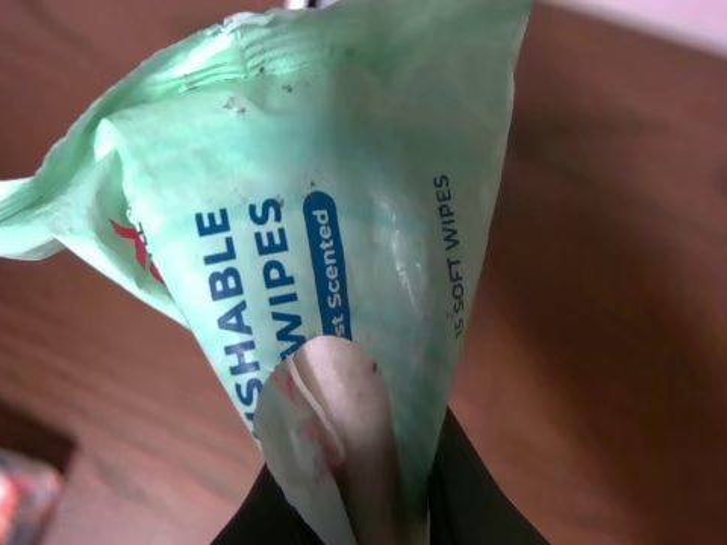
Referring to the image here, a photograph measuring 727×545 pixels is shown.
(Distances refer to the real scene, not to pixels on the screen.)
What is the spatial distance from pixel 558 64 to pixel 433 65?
0.896 ft

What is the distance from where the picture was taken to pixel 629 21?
1.054 ft

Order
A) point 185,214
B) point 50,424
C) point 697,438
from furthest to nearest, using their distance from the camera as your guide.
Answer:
1. point 697,438
2. point 50,424
3. point 185,214

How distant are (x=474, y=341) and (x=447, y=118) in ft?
0.663

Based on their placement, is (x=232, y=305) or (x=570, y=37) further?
(x=570, y=37)

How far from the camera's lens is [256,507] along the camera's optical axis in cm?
5.9

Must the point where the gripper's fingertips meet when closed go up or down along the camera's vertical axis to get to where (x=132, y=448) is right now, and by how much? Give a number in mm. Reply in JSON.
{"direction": "down", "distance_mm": 51}

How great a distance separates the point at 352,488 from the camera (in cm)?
6.3

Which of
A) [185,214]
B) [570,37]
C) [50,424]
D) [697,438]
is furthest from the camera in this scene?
[570,37]

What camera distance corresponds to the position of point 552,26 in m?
0.316

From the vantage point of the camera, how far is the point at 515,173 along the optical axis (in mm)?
289

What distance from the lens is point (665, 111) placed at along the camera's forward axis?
0.310m

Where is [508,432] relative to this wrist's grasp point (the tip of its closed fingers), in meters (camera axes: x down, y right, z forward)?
(0.049, 0.077, 0.161)

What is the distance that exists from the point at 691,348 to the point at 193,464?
0.901 ft

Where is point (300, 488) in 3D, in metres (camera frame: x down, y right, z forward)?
(0.027, -0.008, 0.062)

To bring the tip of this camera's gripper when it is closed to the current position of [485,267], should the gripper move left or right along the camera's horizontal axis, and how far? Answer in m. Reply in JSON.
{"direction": "right", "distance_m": 0.069}

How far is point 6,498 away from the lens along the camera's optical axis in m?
0.198

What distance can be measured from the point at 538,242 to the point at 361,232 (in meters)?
0.235

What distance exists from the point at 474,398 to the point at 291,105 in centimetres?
22.0

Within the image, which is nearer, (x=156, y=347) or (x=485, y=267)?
(x=156, y=347)

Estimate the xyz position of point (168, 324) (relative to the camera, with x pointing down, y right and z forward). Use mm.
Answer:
(27, -100, 250)

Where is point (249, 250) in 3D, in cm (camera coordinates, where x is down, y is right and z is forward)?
(-0.3, -1.5, 6.6)

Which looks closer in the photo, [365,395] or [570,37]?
[365,395]

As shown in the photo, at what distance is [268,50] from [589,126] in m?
0.282

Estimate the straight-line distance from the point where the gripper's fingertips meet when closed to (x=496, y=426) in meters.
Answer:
0.182

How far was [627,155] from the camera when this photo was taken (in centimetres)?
30.0

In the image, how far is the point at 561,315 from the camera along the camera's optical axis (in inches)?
10.76
